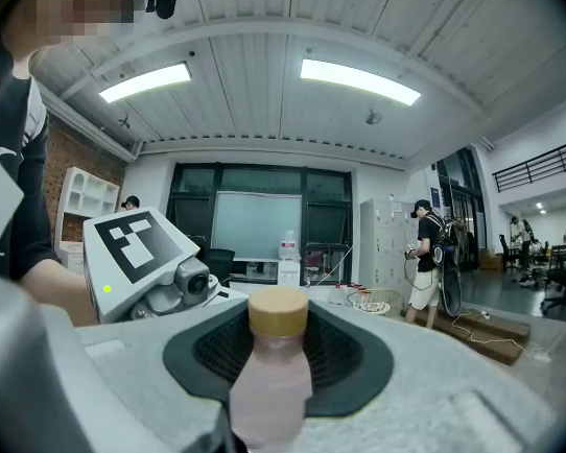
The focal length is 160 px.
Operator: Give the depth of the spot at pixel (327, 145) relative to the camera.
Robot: Depth: 263.6 centimeters.
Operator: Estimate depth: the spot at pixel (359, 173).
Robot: The spot at pixel (359, 173) sits about 272.3 centimeters away.
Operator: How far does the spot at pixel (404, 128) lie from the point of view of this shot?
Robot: About 184.0 centimeters from the camera.
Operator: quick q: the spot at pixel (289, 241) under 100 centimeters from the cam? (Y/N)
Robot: N
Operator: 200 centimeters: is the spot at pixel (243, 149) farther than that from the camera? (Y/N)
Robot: Y
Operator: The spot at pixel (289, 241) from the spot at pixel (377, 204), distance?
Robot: The distance is about 146.5 centimeters.
